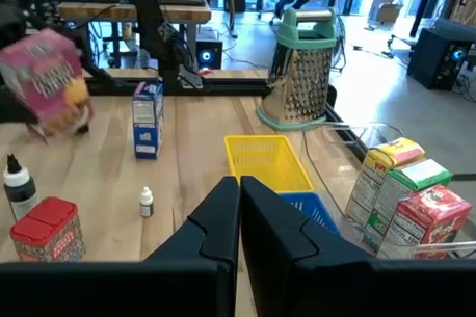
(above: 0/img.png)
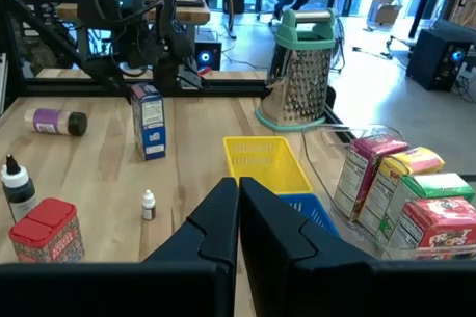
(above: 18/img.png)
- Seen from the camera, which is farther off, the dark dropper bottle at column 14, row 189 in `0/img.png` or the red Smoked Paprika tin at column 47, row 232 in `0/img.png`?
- The dark dropper bottle.
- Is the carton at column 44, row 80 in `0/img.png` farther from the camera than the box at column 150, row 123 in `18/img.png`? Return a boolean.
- False
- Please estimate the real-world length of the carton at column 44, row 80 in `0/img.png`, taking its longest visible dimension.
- About 4.9 inches.
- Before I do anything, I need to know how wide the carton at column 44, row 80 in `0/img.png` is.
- About 3.3 inches.
